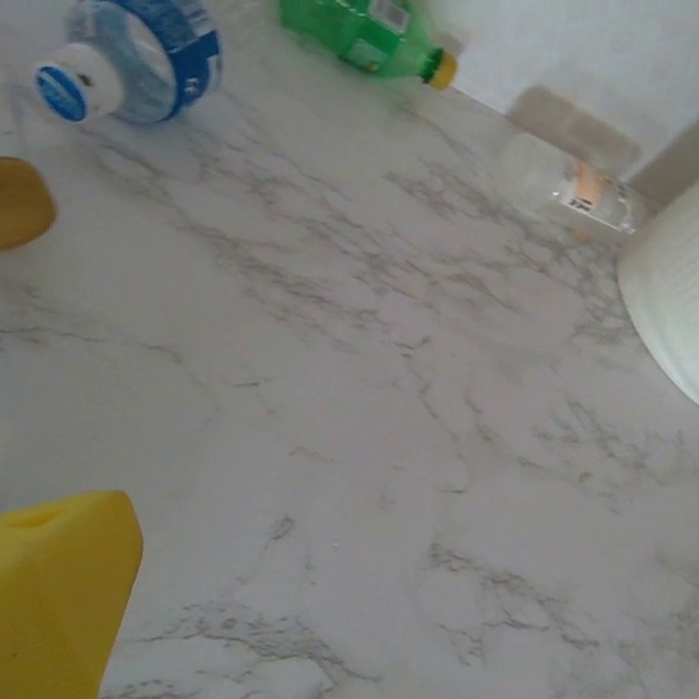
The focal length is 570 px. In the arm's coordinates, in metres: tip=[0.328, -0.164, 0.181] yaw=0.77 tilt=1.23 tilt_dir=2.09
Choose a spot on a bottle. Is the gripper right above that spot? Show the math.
Bottle: pixel (139, 58)
Going straight down, the gripper lands at: (160, 647)
Gap right in the picture ≈ -0.091 m
Gap up in the picture ≈ 0.240 m
Picture right, in the arm's axes = (cos(yaw), sin(yaw)) = (cos(0.77), sin(0.77)) = (0.718, 0.696)
Picture up, in the arm's axes = (-sin(yaw), cos(yaw)) = (-0.696, 0.718)
Move = gap right × picture right + gap up × picture up = -0.091 × (0.718, 0.696) + 0.240 × (-0.696, 0.718) = (-0.232, 0.109) m
Goal = tip + move = (0.328, -0.164) + (-0.232, 0.109) = (0.096, -0.055) m
Distance to move = √((-0.232)² + 0.109²) = 0.256 m
Lined up (within 0.02 m)? 0.256 ≥ 0.02, so no
